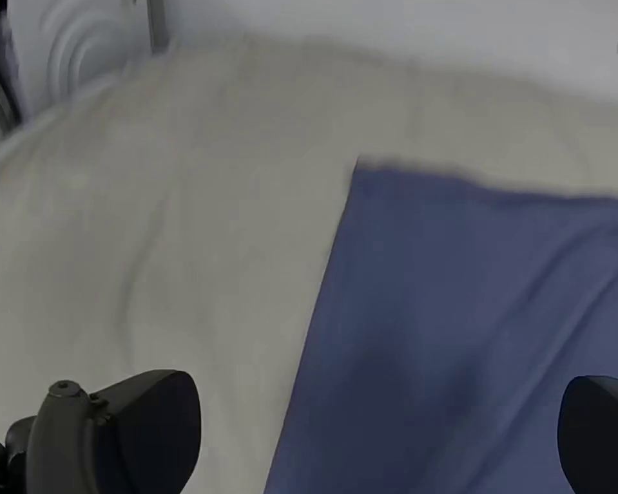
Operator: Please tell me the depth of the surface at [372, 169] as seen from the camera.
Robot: ~48.4 centimetres.
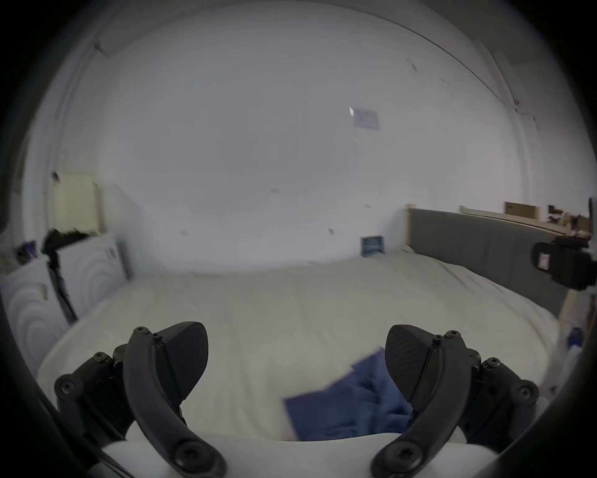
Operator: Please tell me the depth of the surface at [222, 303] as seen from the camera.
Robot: ~65.6 centimetres.
